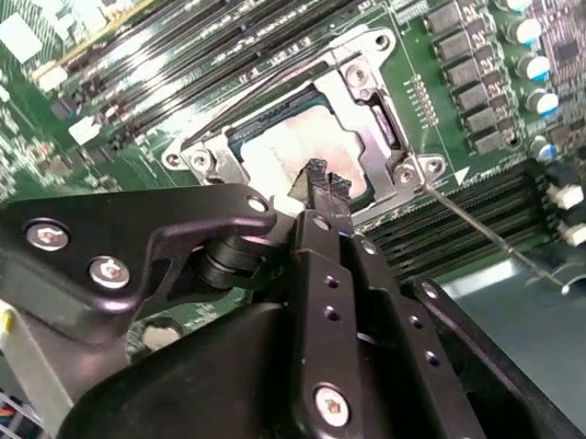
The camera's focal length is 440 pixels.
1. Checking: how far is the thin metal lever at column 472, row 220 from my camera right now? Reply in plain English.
Maybe 19.0 cm.
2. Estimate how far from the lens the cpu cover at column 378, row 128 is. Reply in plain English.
Close to 16.8 cm.
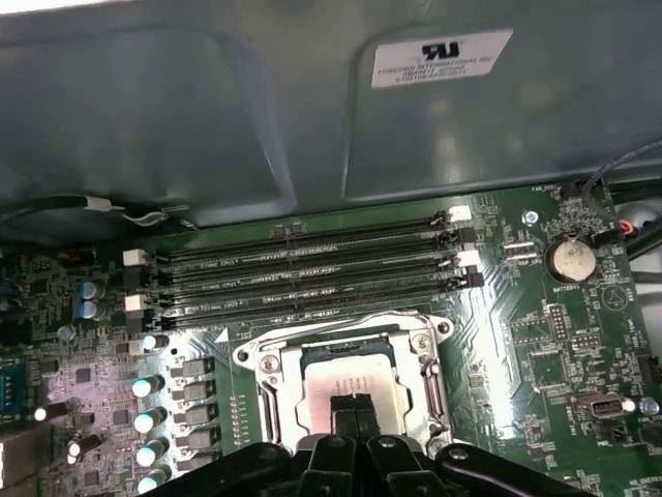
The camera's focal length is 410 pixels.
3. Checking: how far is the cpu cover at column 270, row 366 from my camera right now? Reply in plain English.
Maybe 18.4 cm.
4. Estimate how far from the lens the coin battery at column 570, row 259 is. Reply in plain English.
Close to 19.2 cm.
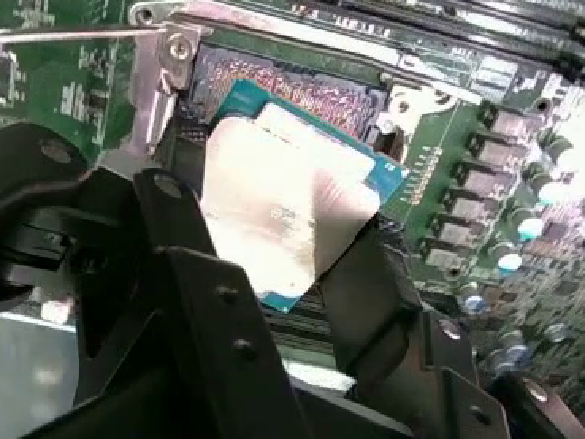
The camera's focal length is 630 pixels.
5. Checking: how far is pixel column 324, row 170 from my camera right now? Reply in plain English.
Maybe 14.3 cm.
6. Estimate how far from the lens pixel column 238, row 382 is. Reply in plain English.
Close to 7.1 cm.
